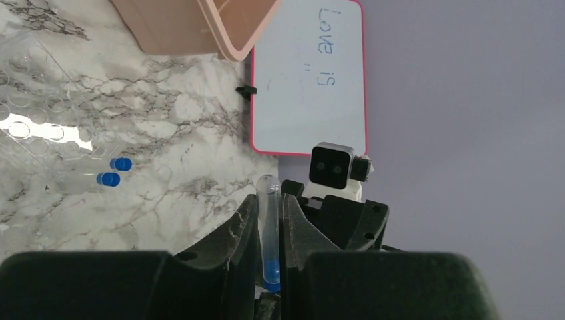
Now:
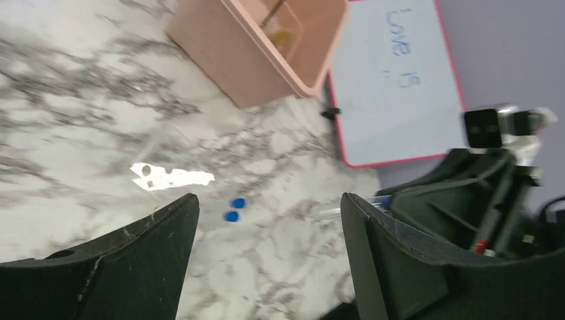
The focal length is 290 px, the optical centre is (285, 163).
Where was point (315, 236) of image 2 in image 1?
[206, 217]
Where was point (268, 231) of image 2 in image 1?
[153, 205]
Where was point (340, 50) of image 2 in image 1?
[269, 28]
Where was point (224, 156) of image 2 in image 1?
[112, 104]
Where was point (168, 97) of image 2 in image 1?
[38, 1]
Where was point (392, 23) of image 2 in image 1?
[323, 20]
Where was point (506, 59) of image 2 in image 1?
[405, 85]
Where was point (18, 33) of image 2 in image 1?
out of view
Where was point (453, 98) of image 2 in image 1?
[359, 108]
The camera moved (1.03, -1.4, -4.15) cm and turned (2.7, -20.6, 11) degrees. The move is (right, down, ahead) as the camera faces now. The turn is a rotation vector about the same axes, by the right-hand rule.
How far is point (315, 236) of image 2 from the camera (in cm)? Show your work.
In image 1: (206, 217)
Lens distortion: small
With the camera's turn undone = (206, 217) rotated by (-2.7, 20.6, -11) degrees = (324, 234)
Parallax in x = 324 - 315 = 9 px, too small to triangulate
Estimated depth ≈ 57.3 cm
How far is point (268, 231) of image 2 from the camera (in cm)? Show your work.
In image 1: (153, 205)
Lens distortion: small
With the camera's turn undone = (153, 205) rotated by (-2.7, 20.6, -11) degrees = (275, 228)
Parallax in x = 275 - 268 = 7 px, too small to triangulate
Estimated depth ≈ 48.6 cm
